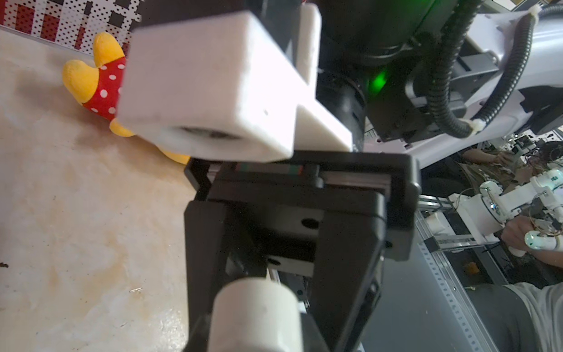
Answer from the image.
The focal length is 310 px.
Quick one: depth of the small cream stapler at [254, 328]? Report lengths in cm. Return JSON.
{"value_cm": 6.6}
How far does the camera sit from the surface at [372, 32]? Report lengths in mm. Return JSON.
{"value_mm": 144}
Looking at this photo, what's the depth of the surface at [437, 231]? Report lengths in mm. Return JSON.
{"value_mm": 861}
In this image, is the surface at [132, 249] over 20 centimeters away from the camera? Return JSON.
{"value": true}
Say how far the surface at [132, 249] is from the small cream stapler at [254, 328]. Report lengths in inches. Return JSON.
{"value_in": 11.6}
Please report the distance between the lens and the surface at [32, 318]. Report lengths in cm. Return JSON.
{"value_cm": 23.6}
